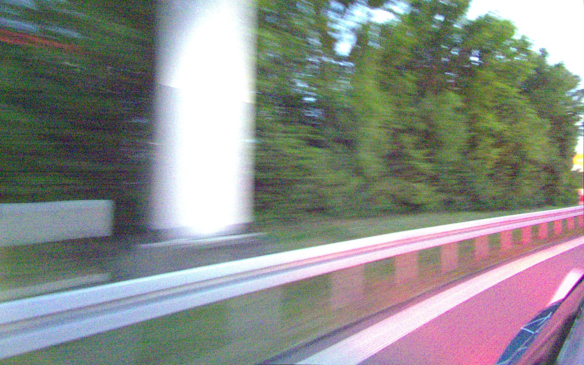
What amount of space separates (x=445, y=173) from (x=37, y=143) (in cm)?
1419

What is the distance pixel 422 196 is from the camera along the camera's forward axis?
11.8 meters

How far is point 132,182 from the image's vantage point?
564 centimetres

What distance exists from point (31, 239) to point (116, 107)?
2443mm

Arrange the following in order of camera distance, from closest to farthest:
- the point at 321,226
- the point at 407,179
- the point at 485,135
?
the point at 321,226 < the point at 407,179 < the point at 485,135

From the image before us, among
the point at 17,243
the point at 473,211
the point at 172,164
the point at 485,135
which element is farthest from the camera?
the point at 485,135

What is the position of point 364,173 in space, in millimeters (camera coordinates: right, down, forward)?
(2596, -188, 10290)

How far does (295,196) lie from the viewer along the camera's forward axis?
8427mm

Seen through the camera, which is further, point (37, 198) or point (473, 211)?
point (473, 211)

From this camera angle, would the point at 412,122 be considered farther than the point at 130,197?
Yes

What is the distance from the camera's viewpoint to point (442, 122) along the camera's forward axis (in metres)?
12.8

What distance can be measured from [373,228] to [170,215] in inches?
241

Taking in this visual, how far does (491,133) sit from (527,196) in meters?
4.74

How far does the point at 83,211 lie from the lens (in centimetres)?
517

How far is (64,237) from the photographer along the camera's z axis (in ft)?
16.8

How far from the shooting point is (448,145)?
13405mm

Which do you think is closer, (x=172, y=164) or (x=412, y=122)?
(x=172, y=164)

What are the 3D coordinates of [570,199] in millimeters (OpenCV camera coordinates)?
(24150, 1680, 25842)

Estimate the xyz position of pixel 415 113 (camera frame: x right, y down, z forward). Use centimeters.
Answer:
(545, -271, 1291)

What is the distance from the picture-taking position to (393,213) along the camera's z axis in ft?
36.9

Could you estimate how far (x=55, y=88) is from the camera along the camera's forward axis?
445cm

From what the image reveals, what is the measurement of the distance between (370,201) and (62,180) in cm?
862

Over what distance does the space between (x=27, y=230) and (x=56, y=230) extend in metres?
0.37
